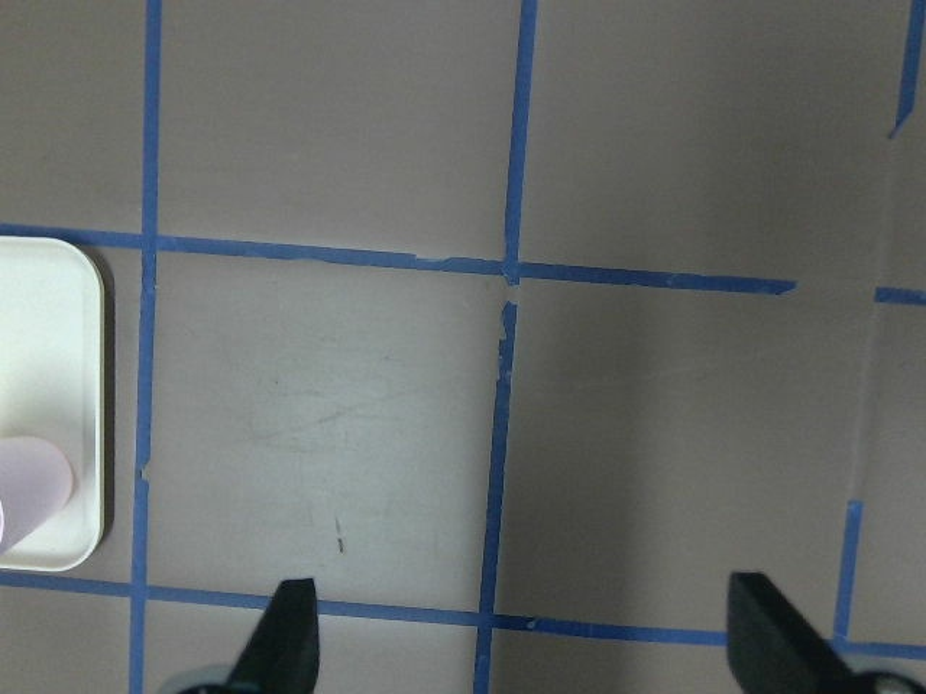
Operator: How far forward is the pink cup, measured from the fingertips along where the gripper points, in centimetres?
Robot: About 25.1 cm.
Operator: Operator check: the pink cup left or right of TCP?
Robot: My answer: left.
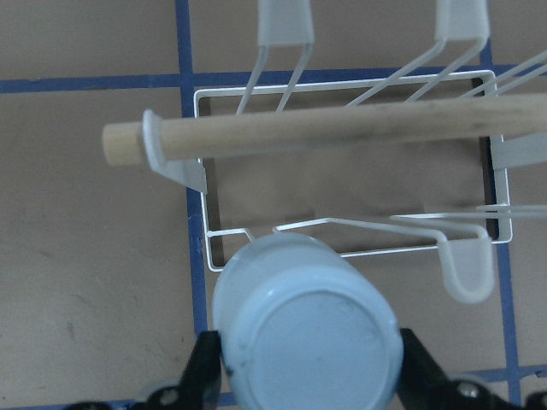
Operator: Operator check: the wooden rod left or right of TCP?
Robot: My answer: left.
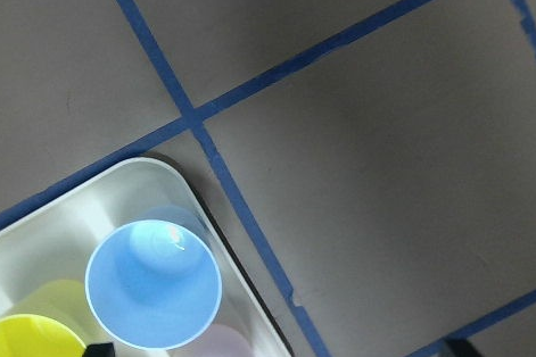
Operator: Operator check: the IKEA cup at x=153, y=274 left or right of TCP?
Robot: My answer: left.
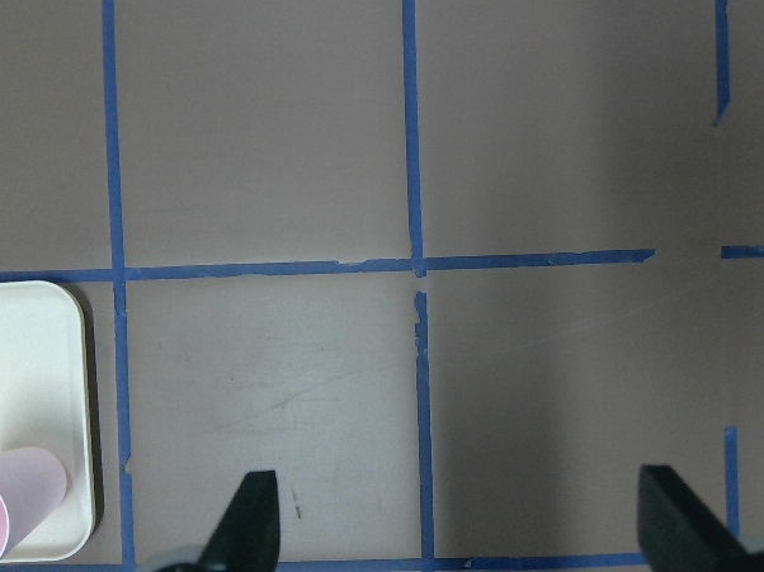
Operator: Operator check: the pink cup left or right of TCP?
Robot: My answer: left.
